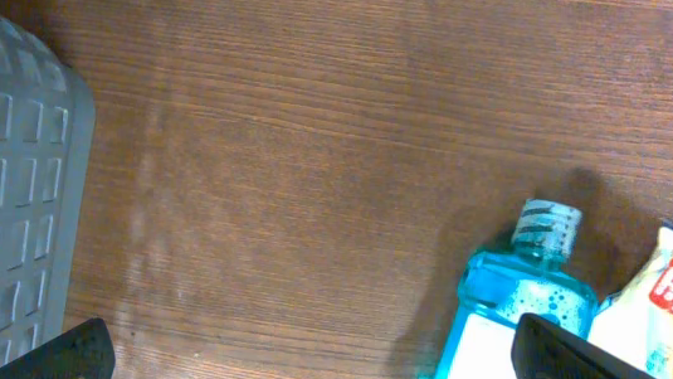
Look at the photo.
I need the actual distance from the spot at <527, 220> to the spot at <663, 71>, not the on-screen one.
0.131 m
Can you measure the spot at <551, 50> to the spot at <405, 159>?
0.116 m
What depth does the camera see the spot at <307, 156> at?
0.284 m
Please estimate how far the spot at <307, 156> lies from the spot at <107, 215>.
0.156 m
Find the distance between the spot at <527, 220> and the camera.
0.256 m
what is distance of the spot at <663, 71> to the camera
0.269 m
